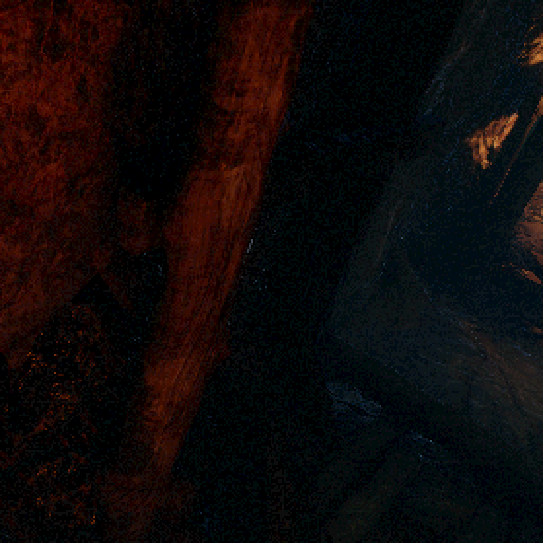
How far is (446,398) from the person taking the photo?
6725 millimetres

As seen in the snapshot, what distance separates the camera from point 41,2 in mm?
2160

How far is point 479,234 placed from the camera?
26.8ft

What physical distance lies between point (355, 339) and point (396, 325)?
1.74 feet

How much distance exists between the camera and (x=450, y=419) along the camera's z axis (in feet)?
17.7

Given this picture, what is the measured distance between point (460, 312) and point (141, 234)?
20.9 ft

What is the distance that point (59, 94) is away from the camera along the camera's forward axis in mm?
2440

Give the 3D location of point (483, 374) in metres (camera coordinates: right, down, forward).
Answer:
(2.17, 1.10, 7.08)

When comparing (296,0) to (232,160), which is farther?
(232,160)

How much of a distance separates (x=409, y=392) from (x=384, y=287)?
2.10m

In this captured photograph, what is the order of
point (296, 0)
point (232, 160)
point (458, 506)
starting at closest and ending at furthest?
point (296, 0), point (232, 160), point (458, 506)

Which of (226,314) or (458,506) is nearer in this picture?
(226,314)

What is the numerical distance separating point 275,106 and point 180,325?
1034mm

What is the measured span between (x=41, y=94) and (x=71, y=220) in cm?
73

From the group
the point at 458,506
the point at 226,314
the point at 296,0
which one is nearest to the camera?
the point at 296,0

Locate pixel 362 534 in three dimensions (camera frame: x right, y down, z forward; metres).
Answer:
(0.59, 1.83, 4.47)

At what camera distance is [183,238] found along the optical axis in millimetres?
2495

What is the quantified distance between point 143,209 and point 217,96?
59 centimetres

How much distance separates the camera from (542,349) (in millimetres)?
8290

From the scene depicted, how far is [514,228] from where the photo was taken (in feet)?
29.3

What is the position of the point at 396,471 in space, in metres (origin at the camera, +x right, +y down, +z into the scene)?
(0.92, 1.57, 5.09)

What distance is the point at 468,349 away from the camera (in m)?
7.37
